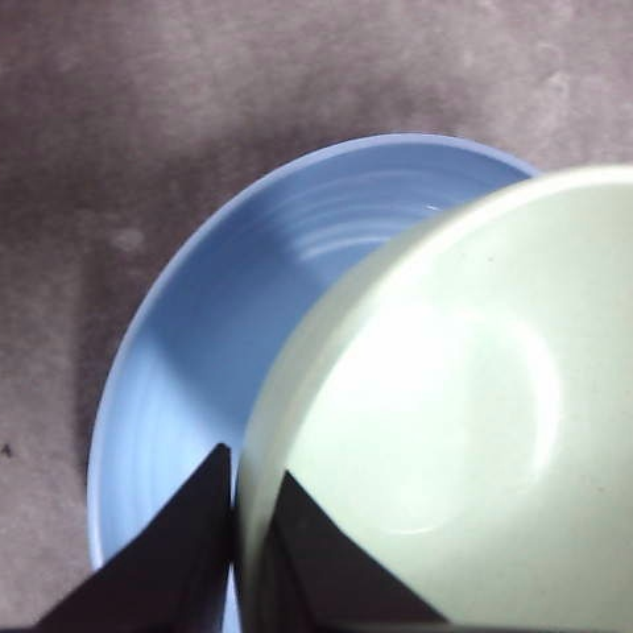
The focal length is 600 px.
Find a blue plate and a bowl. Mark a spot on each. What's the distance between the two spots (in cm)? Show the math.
Blue plate: pixel (219, 313), depth: about 17.7 cm
Bowl: pixel (459, 401), depth: about 16.1 cm
Difference in the image plane: about 6.9 cm
Depth difference = 17.7 - 16.1 = 1.6 cm
Straight-line distance = sqrt(difference in the image plane^2 + depth difference^2) = sqrt(6.9^2 + 1.6^2) = 7.1 cm
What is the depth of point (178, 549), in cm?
8.2
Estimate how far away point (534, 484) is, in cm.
16.1
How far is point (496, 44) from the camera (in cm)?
21.3
